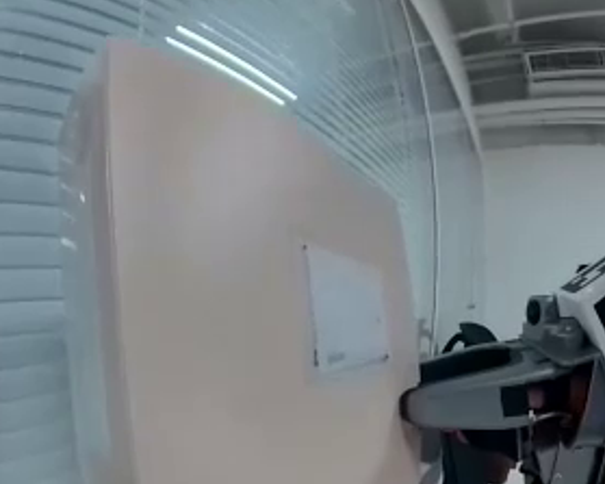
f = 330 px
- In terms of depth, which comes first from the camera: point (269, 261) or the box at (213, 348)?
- The box at (213, 348).
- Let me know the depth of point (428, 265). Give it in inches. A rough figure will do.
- Approx. 38 inches.
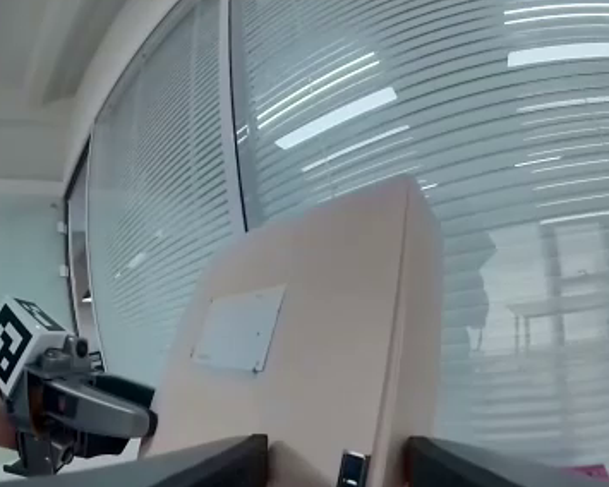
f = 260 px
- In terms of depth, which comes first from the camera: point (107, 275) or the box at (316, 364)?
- The box at (316, 364).
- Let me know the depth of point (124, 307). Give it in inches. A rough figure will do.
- Approx. 33 inches.
